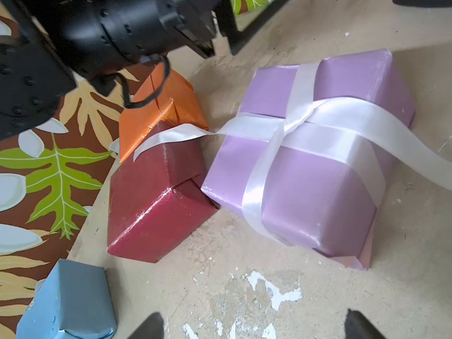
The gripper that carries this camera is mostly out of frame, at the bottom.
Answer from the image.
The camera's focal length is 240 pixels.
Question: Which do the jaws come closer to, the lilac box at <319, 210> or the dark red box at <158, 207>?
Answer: The lilac box.

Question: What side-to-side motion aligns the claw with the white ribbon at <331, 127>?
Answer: Right 0.051 m.

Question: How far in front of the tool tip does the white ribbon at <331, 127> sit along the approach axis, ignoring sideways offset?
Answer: Roughly 0.098 m.

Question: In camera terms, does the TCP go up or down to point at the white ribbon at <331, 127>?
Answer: Up.

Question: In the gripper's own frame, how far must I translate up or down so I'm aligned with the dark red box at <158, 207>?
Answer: Down 0.053 m.

